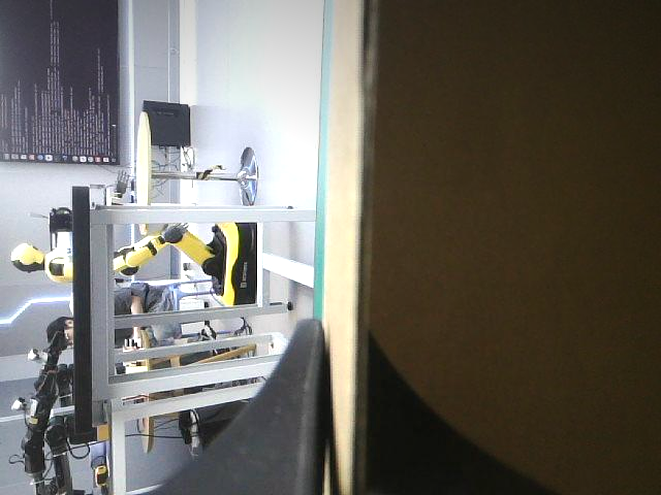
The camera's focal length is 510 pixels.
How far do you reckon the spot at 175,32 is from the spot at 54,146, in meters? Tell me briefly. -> It's about 1.37 m.
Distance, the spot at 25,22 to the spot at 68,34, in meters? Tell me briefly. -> Roughly 0.30 m in a straight line.
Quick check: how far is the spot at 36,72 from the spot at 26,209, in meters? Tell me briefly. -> Looks like 1.09 m.
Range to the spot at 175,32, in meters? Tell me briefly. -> The spot at 175,32 sits about 4.36 m away.
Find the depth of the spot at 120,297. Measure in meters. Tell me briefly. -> 3.22 m.
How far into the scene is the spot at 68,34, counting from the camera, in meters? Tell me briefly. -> Somewhere near 4.10 m.
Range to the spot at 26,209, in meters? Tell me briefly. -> The spot at 26,209 sits about 4.10 m away.
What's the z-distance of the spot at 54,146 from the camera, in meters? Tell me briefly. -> Its depth is about 4.16 m.
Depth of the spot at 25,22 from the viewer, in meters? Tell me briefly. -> Around 3.98 m.
